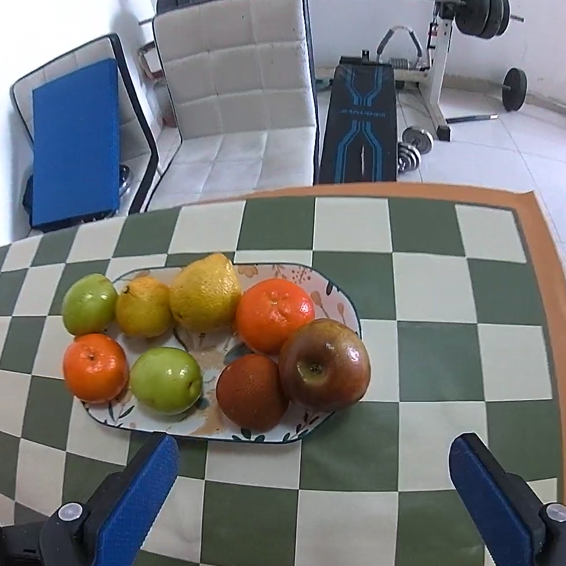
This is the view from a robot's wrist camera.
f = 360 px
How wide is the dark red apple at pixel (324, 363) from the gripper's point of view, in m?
0.06 metres

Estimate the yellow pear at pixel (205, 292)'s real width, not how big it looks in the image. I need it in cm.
6 centimetres

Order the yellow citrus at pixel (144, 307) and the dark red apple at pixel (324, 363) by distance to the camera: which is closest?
The dark red apple

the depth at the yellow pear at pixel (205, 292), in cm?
27 centimetres

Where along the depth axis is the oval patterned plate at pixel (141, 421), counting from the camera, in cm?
27 centimetres

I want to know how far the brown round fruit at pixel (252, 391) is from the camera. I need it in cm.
24 centimetres

